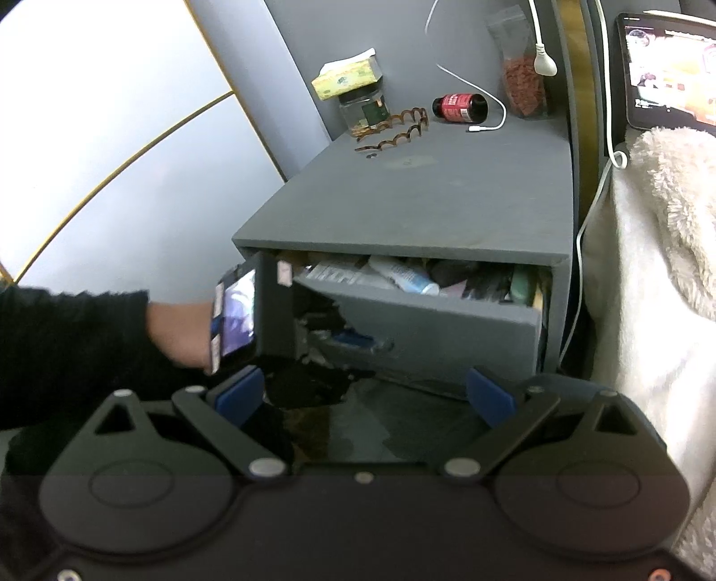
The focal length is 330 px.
### What's the distance from my viewpoint to the grey nightstand at x=403, y=201? [centimeters]
Around 37.8 centimetres.

### The jar at x=363, y=112 to the spot at x=552, y=483, how far? [centimeters]
The distance is about 66.4 centimetres.

### the spot at x=552, y=140 or the red bottle at x=459, y=107 nearer to camera
the spot at x=552, y=140

